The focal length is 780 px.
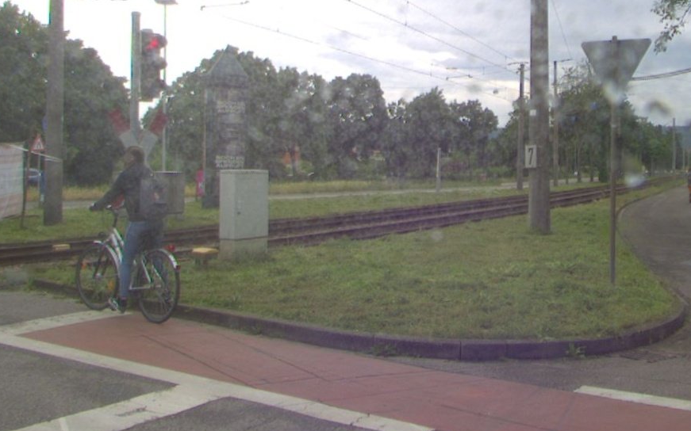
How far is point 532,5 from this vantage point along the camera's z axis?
17.5 meters

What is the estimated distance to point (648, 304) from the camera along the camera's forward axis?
8.26m

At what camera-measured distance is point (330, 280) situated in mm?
9497

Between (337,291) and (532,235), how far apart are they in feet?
31.6

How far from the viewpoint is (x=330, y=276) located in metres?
9.56

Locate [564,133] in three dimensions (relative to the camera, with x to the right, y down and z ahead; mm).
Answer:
(22389, -8002, 77467)

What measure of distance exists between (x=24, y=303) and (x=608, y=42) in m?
7.31

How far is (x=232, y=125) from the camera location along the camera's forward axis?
26126mm

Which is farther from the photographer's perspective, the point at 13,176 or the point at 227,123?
the point at 227,123

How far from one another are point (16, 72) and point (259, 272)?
174 feet

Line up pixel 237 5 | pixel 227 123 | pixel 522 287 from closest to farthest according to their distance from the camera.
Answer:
pixel 522 287
pixel 237 5
pixel 227 123

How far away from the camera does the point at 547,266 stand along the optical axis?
10.9 m

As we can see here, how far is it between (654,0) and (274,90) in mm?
54029

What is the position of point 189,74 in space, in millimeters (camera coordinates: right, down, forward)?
(-15658, -13818, 79623)

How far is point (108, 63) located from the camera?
211ft

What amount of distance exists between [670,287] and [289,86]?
2617 inches

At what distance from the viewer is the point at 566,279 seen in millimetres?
10126

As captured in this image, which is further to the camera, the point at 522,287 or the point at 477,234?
the point at 477,234

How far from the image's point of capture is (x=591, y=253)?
40.8ft

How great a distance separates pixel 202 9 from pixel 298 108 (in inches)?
2227

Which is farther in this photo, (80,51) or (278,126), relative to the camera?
(278,126)

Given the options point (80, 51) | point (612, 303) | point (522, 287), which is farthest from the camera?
point (80, 51)

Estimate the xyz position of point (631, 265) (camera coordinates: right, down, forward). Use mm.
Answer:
(4287, 732, 11425)
